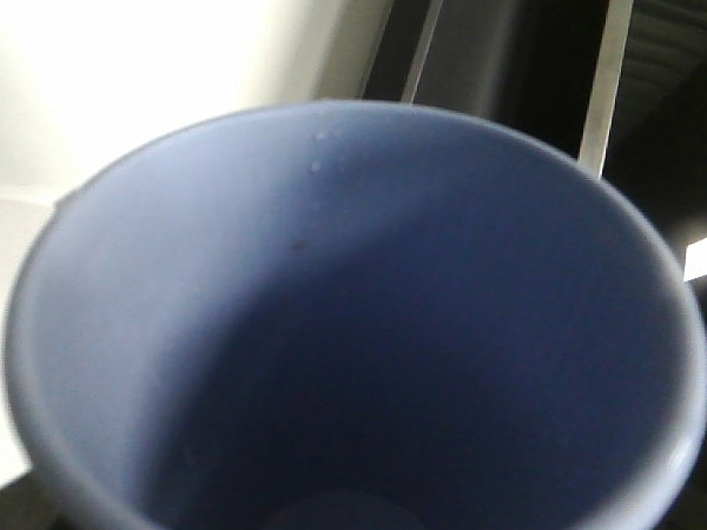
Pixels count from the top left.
Of the point at column 626, row 399 and the point at column 224, row 518, which lies nearer to the camera? Use a full sentence.
Answer: Of the point at column 626, row 399 and the point at column 224, row 518, the lower depth value goes to the point at column 626, row 399.
between the point at column 192, row 457 and the point at column 15, row 304 which is further from camera
Use a full sentence.
Answer: Given the point at column 192, row 457 and the point at column 15, row 304, the farther one from the lens is the point at column 192, row 457.
Tell me the depth offset from the point at column 223, row 207 to the light blue cup at column 356, row 340. (in millimetres) Use a full sentence.
Answer: How much farther the light blue cup at column 356, row 340 is than the point at column 223, row 207 from the camera: 27mm.
From this vantage point, how far off is the point at column 28, row 489? (in millimetres) Use a full sentence.
Answer: The depth of the point at column 28, row 489 is 67mm.
What depth does the camera see the point at column 31, row 277 at? (in millimetres) Use a full sentence.
Answer: From where the picture was taken, the point at column 31, row 277 is about 69mm away.
